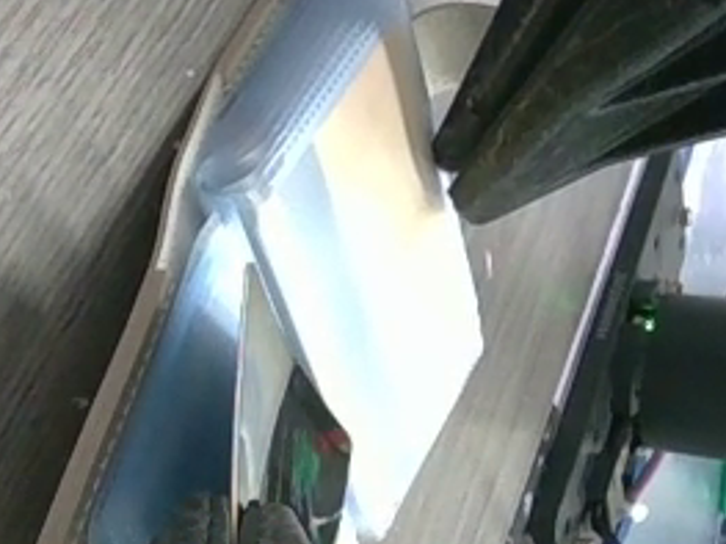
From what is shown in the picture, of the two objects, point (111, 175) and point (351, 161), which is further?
point (351, 161)

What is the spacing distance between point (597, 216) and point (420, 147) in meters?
0.235

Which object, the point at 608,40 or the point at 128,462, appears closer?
the point at 128,462

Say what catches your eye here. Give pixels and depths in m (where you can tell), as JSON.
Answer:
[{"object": "card", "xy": [310, 479]}, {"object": "sleeves", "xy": [167, 410], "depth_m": 0.165}]

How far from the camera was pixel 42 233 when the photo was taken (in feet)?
0.531

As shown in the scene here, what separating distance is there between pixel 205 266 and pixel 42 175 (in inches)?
1.08

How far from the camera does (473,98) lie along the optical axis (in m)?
0.223

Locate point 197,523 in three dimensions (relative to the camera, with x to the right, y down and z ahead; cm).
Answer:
(-1.8, 2.7, 12.6)

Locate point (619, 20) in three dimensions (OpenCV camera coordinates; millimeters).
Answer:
(39, -38, 192)

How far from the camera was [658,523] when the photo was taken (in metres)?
0.621

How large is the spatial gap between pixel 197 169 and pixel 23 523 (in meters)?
0.061

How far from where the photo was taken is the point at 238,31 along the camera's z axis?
204 millimetres

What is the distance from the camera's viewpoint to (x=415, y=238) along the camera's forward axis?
9.25 inches

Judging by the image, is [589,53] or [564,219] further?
[564,219]

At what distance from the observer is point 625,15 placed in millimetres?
191

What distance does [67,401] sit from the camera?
17.0cm

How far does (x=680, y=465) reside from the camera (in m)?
0.662

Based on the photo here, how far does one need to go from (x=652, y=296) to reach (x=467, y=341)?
8.84 inches
